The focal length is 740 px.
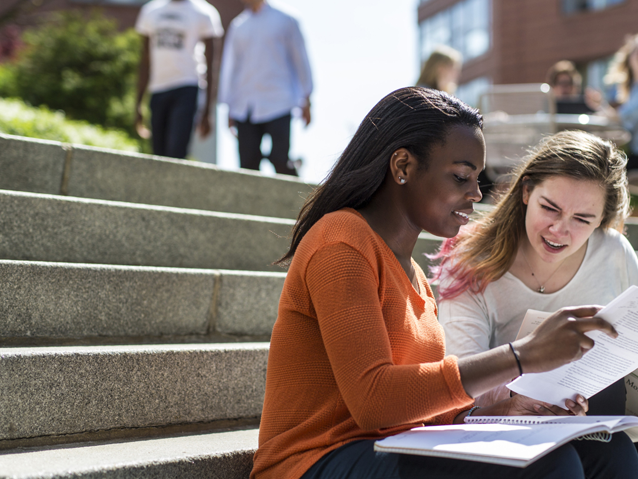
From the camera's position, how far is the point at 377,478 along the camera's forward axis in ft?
5.18

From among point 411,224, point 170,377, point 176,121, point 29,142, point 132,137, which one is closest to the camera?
point 411,224

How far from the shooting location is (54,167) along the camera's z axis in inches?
137

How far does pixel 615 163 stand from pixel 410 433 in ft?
4.25

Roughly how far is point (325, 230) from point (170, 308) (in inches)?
51.7

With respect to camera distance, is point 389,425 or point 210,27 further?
point 210,27

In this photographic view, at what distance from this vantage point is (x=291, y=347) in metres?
1.70

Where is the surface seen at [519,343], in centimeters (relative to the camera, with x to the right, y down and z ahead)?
(45, 23, 162)

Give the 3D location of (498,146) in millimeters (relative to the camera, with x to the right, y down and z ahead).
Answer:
(1640, -843, 6610)

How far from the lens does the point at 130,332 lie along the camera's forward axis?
271cm

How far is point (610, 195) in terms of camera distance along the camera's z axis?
2.43 metres

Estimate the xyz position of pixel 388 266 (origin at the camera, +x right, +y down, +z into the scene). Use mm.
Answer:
(162, 63, 1711)

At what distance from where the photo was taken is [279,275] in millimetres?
3150

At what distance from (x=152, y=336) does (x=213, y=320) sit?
0.27 meters

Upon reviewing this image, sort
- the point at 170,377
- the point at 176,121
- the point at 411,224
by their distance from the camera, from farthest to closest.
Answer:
the point at 176,121 → the point at 170,377 → the point at 411,224

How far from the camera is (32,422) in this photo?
2.15m

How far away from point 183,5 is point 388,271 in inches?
174

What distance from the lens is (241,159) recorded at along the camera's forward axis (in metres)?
5.61

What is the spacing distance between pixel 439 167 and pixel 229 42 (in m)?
4.20

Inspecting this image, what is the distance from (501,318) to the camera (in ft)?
7.89

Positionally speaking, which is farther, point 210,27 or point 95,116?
point 95,116

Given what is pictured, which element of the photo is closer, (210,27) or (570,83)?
(210,27)

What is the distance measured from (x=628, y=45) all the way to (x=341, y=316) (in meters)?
5.83
